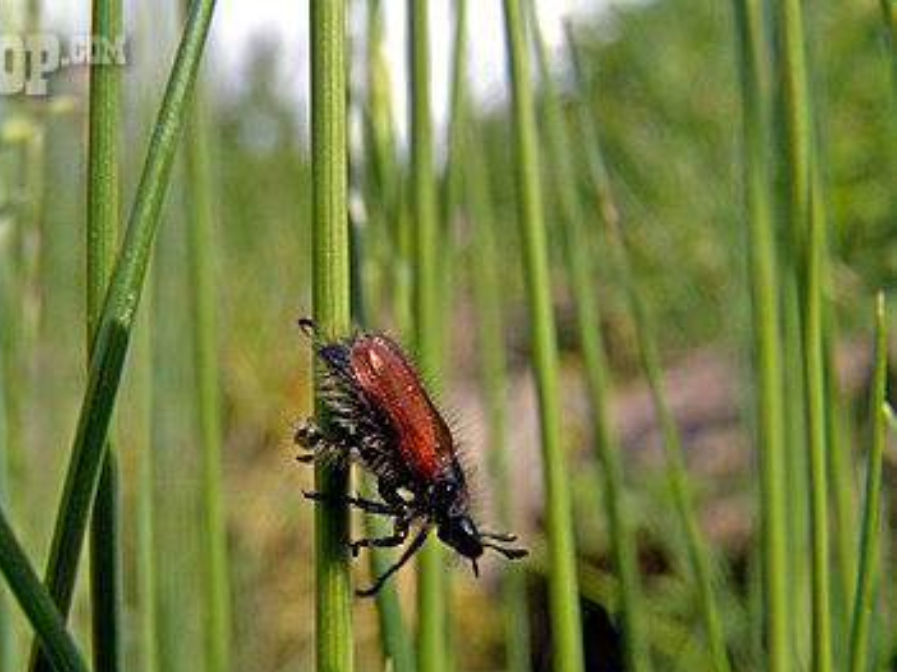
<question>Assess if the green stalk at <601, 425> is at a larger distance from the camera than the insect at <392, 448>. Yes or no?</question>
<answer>Yes</answer>
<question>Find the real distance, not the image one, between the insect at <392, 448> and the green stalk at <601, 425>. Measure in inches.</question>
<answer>They're about 1.0 inches apart.</answer>
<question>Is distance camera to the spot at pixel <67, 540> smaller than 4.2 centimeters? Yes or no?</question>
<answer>No</answer>
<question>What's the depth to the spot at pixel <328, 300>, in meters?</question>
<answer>0.085 meters.</answer>
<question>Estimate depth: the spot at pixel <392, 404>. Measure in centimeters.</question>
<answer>Around 10.1 centimeters.</answer>
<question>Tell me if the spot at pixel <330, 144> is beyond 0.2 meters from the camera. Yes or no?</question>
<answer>No</answer>
